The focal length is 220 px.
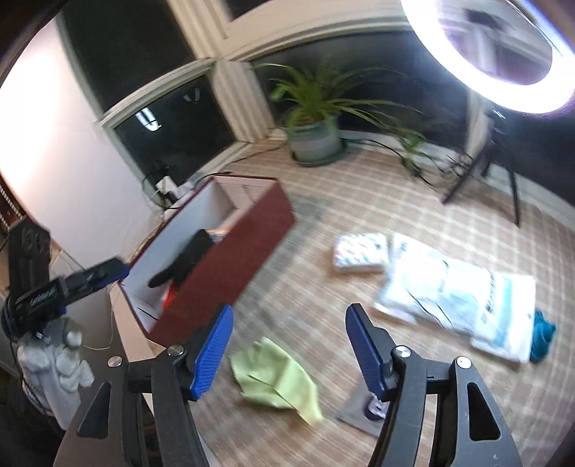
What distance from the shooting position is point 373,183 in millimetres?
423

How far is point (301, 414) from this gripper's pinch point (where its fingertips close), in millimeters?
154

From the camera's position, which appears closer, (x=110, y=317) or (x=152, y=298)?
(x=152, y=298)

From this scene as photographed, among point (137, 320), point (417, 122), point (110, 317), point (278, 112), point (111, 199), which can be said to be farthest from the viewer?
point (278, 112)

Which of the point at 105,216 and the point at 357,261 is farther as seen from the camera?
the point at 105,216

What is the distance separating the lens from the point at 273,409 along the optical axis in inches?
8.82

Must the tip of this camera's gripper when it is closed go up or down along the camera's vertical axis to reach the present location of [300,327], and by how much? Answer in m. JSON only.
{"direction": "down", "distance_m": 0.068}

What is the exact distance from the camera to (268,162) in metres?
0.616

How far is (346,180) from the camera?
1.498 ft

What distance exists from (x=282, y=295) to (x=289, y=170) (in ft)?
1.173

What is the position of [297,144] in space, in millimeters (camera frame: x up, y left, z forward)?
(251, -20, 490)

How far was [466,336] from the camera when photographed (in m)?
0.194

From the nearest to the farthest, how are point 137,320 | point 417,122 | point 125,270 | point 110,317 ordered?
point 125,270 < point 137,320 < point 417,122 < point 110,317

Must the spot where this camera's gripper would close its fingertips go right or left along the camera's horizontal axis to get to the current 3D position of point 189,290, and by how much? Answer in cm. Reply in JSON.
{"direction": "left", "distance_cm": 12.9}

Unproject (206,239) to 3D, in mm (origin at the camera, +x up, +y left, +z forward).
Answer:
(18, 140, 364)

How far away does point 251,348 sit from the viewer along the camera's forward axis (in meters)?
0.286

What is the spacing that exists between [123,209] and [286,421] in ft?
2.076

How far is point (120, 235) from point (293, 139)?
54.8 centimetres

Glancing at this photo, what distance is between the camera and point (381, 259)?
283 millimetres

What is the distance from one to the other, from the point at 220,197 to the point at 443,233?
45.3 cm

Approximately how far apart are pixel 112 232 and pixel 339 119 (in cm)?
72.6

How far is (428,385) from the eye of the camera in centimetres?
6.0

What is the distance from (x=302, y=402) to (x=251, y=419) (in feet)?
0.263

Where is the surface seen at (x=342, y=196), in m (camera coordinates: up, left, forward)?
(0.106, -0.108, 0.425)

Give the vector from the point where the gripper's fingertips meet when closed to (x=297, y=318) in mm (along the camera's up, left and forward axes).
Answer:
(-59, -11, 168)

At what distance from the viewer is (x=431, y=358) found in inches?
7.98

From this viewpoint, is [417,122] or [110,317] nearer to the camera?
[417,122]
